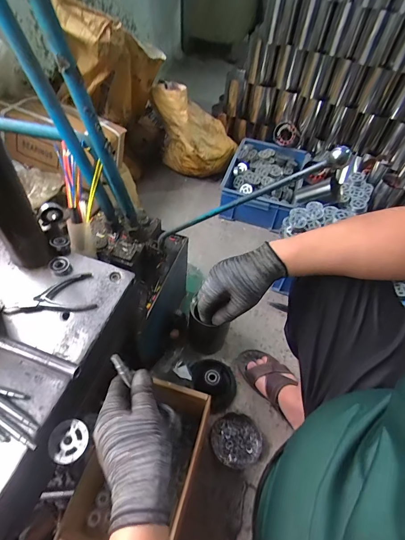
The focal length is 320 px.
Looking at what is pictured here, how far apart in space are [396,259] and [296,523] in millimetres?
350

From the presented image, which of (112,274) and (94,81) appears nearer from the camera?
(112,274)

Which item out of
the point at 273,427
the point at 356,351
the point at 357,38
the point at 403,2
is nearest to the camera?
the point at 356,351

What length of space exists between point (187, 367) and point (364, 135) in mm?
1443

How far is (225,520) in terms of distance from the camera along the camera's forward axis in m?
0.734

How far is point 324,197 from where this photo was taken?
3.928ft

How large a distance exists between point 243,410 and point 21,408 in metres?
0.616

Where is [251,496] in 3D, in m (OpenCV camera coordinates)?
(0.115, 0.533, 0.760)

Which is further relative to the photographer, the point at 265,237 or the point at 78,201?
the point at 265,237

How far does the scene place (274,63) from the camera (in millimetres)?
1441

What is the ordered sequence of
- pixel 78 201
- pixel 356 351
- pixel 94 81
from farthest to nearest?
pixel 94 81, pixel 78 201, pixel 356 351

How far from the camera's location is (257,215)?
4.192ft

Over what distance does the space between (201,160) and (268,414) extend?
0.991 meters

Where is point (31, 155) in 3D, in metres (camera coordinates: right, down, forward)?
(-0.542, -0.365, 1.025)

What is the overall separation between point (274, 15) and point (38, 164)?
1.088 meters

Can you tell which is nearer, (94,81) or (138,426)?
(138,426)

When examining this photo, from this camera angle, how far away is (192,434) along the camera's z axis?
0.786 metres

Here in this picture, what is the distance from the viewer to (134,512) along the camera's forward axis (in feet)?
0.957

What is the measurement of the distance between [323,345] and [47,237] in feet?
1.728

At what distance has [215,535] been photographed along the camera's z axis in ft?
2.353

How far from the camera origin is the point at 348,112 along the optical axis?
1.504m

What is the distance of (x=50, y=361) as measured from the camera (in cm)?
45.5

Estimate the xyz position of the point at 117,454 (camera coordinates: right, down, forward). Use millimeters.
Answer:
(-85, 184, 323)
